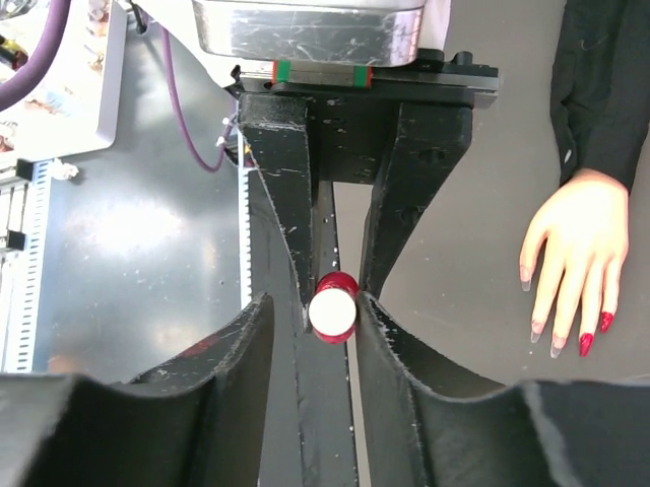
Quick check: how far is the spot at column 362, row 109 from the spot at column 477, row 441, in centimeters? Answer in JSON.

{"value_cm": 10.3}

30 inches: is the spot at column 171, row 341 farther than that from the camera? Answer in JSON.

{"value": false}

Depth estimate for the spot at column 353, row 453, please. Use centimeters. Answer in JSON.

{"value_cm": 42.6}

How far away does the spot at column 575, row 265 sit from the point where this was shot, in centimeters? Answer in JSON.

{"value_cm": 37.7}

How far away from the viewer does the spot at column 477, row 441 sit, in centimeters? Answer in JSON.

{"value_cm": 4.3}

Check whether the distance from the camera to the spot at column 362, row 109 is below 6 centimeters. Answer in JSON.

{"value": false}

